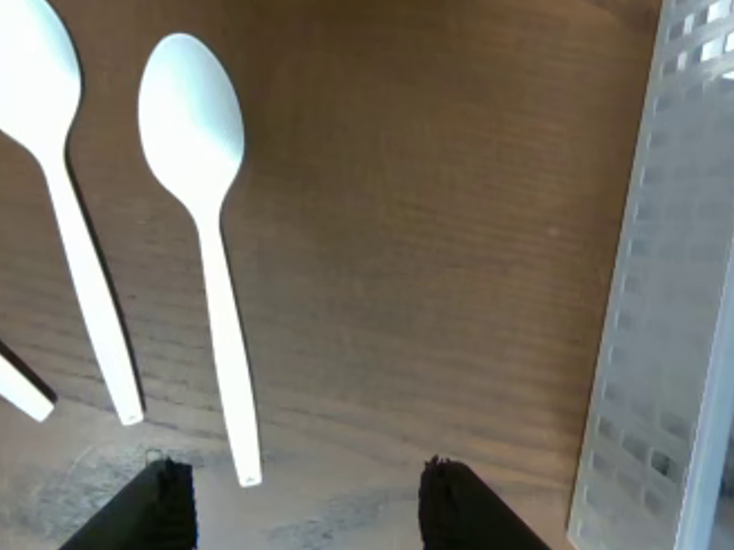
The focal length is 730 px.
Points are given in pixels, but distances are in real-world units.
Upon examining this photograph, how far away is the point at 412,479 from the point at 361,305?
0.232 feet

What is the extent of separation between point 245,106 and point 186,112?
0.022 meters

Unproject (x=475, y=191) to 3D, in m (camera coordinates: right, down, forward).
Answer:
(0.041, -0.033, 0.285)

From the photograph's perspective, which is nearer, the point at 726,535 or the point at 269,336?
the point at 269,336

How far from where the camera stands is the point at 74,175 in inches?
10.16

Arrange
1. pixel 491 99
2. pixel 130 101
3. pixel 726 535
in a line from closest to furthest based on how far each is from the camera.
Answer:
pixel 130 101 → pixel 491 99 → pixel 726 535

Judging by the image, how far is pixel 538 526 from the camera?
0.297m

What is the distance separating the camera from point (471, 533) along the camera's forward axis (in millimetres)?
75

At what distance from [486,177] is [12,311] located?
0.186 meters

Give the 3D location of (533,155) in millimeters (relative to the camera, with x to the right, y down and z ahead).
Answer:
(64, -47, 288)

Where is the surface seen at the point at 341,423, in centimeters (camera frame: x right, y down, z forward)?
(-1.1, 5.7, 28.1)

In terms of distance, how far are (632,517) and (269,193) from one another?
0.166 m

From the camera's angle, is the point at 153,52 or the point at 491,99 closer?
the point at 153,52

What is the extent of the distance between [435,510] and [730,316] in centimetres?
15.1

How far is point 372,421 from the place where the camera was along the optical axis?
0.283 meters

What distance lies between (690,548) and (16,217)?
0.242 metres

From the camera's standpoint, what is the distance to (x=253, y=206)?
270mm

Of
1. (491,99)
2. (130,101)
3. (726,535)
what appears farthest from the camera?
(726,535)

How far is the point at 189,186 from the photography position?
0.264m

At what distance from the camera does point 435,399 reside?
0.941ft

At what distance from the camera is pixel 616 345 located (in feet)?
0.934

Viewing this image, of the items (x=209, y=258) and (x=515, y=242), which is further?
(x=515, y=242)

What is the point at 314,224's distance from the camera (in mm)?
275
